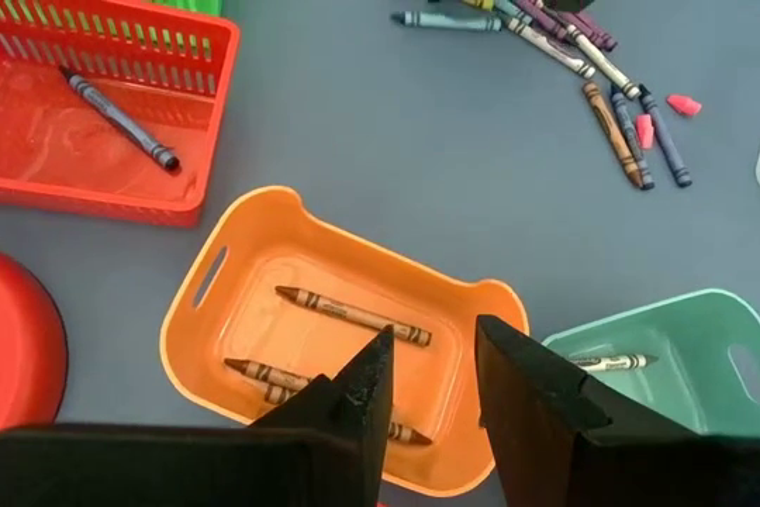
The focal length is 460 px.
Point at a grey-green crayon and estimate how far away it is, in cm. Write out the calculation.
Pixel: (162, 155)
Opposite edges: (60, 68), (177, 167)
Span in pixels = √((177 - 60)² + (167 - 68)²) = 153 px
True span ≈ 9.3 cm
Depth = focal length · true span / span in pixels = 460 · 9.3 / 153 = 28.0 cm
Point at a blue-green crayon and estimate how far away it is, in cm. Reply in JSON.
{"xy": [619, 100], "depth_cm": 35.3}
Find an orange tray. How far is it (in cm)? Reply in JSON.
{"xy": [272, 247], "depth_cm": 25.5}
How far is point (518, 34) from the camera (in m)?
0.36
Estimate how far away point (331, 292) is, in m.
0.26
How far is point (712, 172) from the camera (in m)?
0.36
